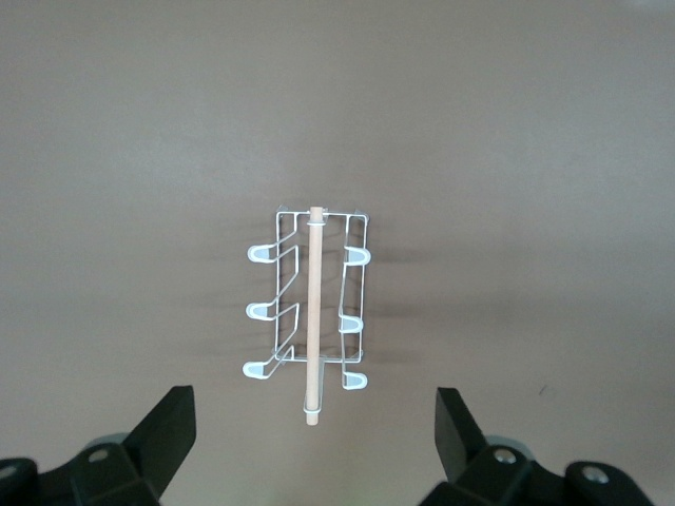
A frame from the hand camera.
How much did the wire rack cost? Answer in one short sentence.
The photo can't tell us the rack's price.
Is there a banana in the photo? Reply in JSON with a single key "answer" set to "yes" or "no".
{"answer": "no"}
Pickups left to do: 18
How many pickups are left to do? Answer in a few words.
18 pickups
The holder near (312, 316) right of the gripper? True or false?
false
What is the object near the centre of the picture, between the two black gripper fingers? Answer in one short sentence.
It is a white wire rack with looped arms on both sides and a pale rod down its middle.
